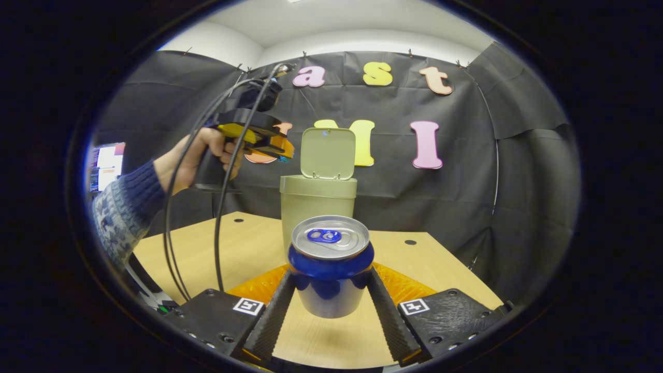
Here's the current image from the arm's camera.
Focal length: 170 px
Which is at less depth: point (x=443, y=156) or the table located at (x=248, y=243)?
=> The table located at (x=248, y=243).
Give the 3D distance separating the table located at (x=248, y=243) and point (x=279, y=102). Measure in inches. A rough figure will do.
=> 39 in.
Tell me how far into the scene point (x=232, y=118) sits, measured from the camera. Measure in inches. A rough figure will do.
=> 6 in.
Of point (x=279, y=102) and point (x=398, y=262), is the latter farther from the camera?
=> Nope.
